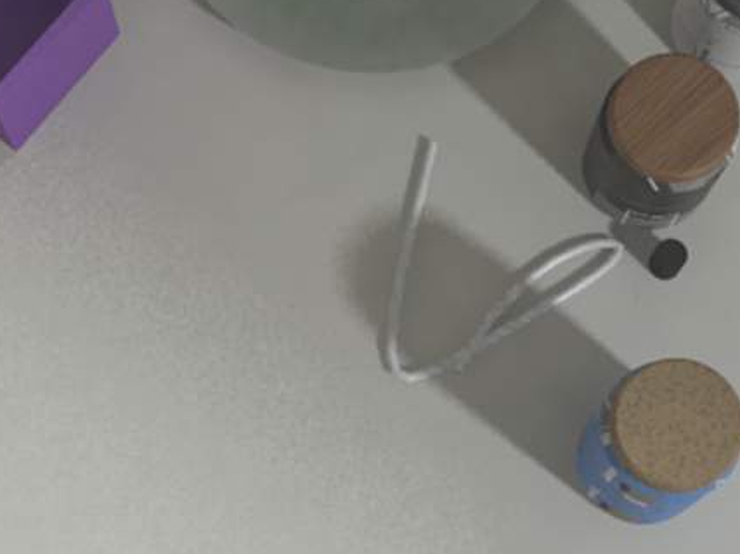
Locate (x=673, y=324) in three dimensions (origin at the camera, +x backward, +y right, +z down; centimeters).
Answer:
(-104.8, 17.8, 2.8)

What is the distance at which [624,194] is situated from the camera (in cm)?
101.4

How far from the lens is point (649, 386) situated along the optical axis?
0.916 meters

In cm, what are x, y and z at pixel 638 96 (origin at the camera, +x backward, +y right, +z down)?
(-98.1, 14.7, -9.9)

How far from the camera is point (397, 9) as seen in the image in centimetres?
108.8

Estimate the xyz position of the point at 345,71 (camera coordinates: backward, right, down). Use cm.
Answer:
(-106.4, -1.4, -12.1)

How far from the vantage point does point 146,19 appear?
108.9 centimetres

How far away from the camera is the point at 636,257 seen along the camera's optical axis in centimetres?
105.8

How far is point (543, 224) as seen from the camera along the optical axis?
41.81 inches

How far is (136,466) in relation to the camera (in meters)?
1.018

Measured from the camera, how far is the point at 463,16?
1.081 metres

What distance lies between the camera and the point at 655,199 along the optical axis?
1.002 metres
